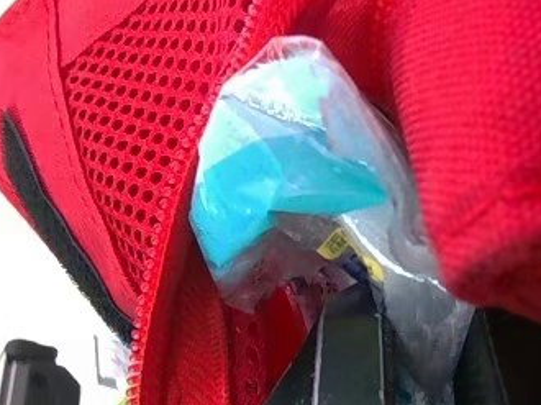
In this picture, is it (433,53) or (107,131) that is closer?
(433,53)

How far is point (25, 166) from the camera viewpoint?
143 mm

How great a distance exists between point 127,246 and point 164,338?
0.026 m

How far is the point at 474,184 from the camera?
60 mm

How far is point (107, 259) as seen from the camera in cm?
12.7

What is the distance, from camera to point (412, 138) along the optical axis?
0.233ft

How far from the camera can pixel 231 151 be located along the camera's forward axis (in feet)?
0.265

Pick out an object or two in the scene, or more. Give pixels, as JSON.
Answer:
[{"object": "clear-wrapped turquoise packet", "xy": [289, 181]}]

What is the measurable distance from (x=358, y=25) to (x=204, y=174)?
0.027m

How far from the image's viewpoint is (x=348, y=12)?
8.3 cm

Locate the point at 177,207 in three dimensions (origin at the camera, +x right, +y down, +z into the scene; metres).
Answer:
(-0.013, 0.001, 0.095)

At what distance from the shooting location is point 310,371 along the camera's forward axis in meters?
0.067

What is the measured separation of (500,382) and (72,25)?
11.1 centimetres

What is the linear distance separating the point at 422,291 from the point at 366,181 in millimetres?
14

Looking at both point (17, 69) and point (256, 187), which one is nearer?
point (256, 187)

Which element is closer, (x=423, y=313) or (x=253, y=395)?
(x=423, y=313)

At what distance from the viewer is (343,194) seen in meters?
0.072

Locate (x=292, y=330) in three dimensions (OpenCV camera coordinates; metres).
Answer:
(0.004, 0.021, 0.105)
